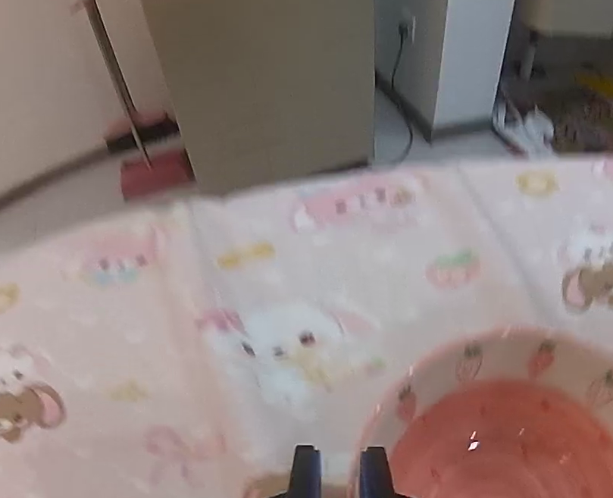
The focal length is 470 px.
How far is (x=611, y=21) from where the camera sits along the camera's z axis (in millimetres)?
1178

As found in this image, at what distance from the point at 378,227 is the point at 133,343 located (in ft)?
0.497

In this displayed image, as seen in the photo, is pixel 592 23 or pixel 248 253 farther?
pixel 592 23

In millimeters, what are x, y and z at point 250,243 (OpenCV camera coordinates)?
(-32, -3, 268)

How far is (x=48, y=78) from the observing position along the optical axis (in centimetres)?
113.8

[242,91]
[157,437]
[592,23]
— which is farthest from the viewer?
[592,23]

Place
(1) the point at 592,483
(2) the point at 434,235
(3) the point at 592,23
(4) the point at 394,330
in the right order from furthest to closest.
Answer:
(3) the point at 592,23 > (2) the point at 434,235 > (4) the point at 394,330 > (1) the point at 592,483

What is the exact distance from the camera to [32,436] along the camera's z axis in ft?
0.655

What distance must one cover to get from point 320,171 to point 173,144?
1.432ft

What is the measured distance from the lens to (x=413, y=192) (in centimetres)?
28.7

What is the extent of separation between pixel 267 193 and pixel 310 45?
0.809 meters

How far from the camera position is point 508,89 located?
1604 mm

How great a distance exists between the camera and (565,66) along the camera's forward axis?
177.2cm

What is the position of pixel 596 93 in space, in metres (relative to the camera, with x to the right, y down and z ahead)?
(1.204, -0.731, 1.639)

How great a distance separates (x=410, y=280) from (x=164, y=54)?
2.795 feet

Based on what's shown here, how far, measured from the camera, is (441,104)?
1.322m

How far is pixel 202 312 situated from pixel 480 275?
149 mm

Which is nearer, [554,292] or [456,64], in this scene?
[554,292]

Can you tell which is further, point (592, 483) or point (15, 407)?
point (15, 407)

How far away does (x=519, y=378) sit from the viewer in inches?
5.83

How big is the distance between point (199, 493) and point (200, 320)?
0.085 metres

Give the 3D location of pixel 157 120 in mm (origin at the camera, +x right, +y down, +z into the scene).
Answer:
(-415, -373, 1238)

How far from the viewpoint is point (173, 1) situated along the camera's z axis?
31.63 inches
